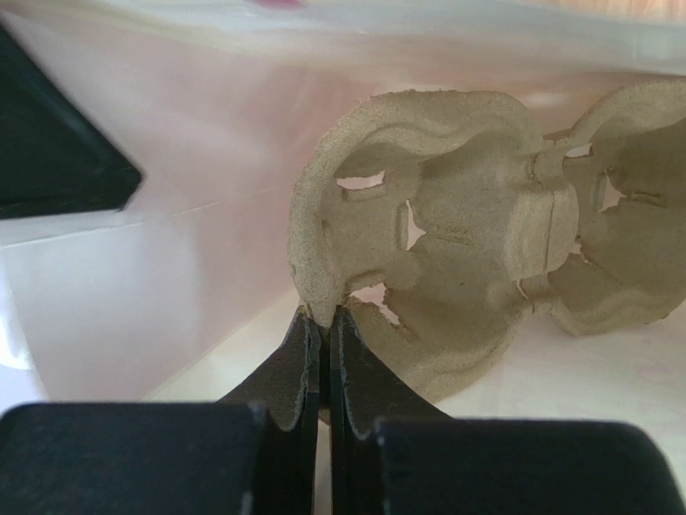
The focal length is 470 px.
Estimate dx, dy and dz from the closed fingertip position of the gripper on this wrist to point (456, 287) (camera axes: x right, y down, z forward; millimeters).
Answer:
(46, -10, 18)

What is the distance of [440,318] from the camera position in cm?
16.5

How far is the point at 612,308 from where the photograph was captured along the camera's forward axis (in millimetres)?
200

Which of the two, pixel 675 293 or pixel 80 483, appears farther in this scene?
pixel 675 293

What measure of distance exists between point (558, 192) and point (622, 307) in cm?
7.9

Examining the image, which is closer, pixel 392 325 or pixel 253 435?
pixel 253 435

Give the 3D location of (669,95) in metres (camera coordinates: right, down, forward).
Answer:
(0.110, -0.054, 0.158)

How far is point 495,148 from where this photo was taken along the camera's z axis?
0.147 m

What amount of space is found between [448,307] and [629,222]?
9.7 cm

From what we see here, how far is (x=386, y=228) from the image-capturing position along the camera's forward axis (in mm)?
160

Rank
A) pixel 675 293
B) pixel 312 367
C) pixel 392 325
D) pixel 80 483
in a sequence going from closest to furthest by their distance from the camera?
pixel 80 483 → pixel 312 367 → pixel 392 325 → pixel 675 293

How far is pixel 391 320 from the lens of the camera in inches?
6.51

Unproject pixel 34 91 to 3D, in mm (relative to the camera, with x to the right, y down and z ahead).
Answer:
(-64, -35, 94)

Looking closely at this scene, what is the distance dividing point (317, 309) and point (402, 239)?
55 millimetres

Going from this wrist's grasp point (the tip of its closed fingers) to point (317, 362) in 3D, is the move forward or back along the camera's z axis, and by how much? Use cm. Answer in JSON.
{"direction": "back", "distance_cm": 5.1}

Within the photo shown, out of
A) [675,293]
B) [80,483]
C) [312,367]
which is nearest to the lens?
[80,483]

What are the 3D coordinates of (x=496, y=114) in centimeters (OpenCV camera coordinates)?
(4.3, -4.0, 13.2)

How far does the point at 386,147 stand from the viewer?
0.124 meters

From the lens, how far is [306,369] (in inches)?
3.68

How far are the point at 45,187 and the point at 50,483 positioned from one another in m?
0.091

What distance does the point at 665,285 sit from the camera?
196mm

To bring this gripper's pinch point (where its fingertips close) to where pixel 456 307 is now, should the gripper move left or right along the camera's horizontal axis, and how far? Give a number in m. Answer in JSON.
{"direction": "right", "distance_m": 0.045}

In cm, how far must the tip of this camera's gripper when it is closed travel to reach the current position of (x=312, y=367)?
5.1

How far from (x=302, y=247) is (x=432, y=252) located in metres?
0.069

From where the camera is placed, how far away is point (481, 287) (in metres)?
0.163

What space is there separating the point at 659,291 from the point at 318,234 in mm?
162
